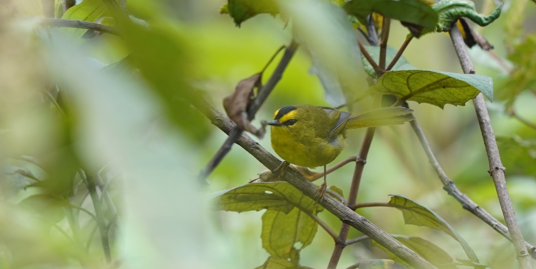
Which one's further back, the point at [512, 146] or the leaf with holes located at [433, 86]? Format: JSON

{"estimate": "point at [512, 146]"}

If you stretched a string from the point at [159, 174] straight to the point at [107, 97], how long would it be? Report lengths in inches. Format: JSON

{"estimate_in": 1.4}

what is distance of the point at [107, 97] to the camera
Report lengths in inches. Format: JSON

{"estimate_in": 10.3}

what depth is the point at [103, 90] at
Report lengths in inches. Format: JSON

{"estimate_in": 10.4}

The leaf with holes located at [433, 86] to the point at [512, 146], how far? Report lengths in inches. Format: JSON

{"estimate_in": 11.4}

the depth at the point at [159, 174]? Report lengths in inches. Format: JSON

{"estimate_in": 10.2}

